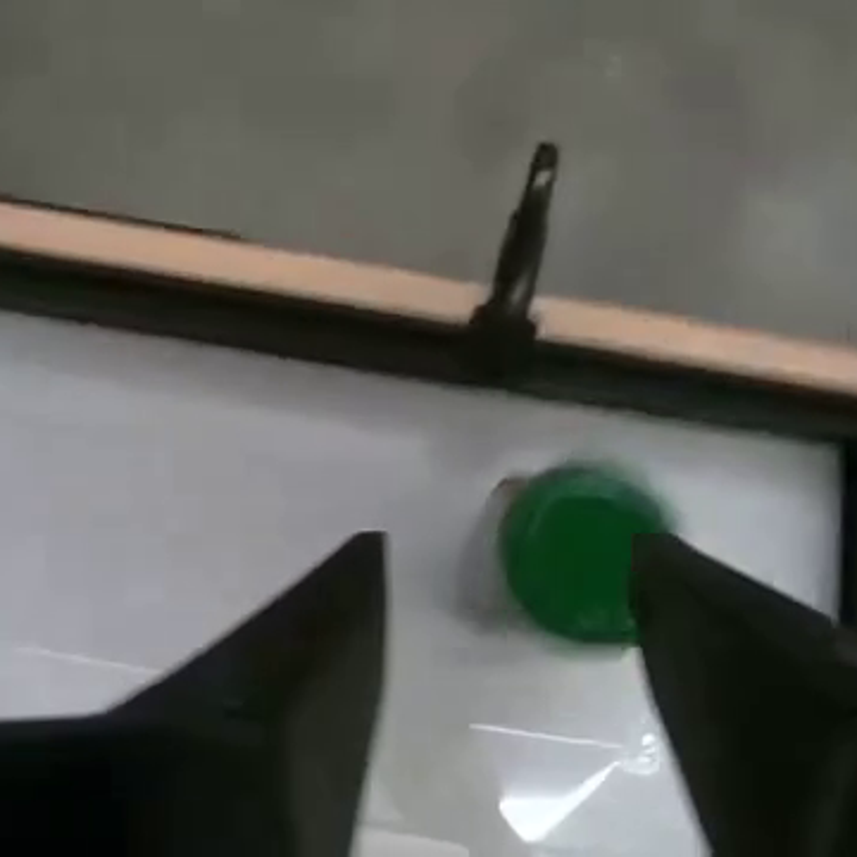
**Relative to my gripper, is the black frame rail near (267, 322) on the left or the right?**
Left

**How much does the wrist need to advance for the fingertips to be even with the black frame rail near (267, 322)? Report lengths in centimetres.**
19.3 cm

